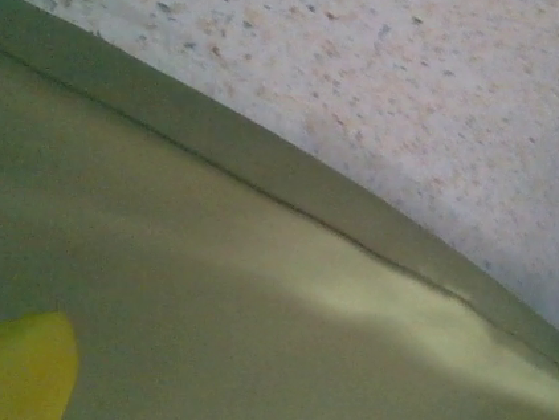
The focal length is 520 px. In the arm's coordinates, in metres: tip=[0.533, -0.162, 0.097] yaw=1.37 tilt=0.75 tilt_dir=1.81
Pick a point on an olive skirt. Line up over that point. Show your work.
Olive skirt: pixel (188, 314)
Spot straight below the gripper: (157, 234)
Error right in the picture: about 0.008 m
Error up in the picture: about -0.028 m
Picture right, in the arm's axes = (cos(yaw), sin(yaw)) = (cos(1.37), sin(1.37)) = (0.199, 0.980)
Picture up, in the arm's axes = (-sin(yaw), cos(yaw)) = (-0.980, 0.199)
Move = error right * picture right + error up * picture up = 0.008 * (0.199, 0.980) + (-0.028) * (-0.980, 0.199) = (0.029, 0.002) m
Target = tip + move = (0.533, -0.162) + (0.029, 0.002) = (0.562, -0.160) m
Length of the move = sqrt(0.029^2 + 0.002^2) = 0.029 m
Already lined up (within 0.02 m)? 0.029 >= 0.02, so no
